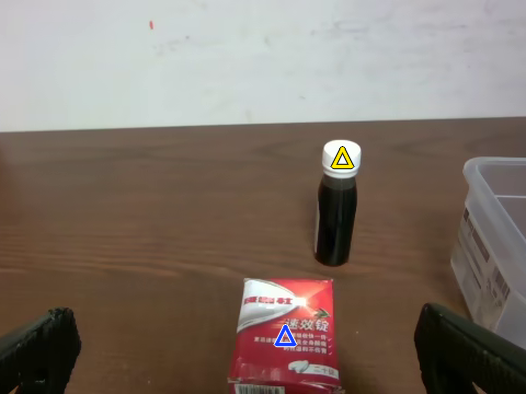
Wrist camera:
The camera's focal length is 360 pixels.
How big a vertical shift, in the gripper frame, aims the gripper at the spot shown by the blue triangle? Should be 112 mm down.
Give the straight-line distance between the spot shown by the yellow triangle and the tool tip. 211 mm in a straight line.
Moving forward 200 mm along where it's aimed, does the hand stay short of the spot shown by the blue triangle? No.
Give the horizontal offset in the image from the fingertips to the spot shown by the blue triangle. Close to 31 mm to the right.
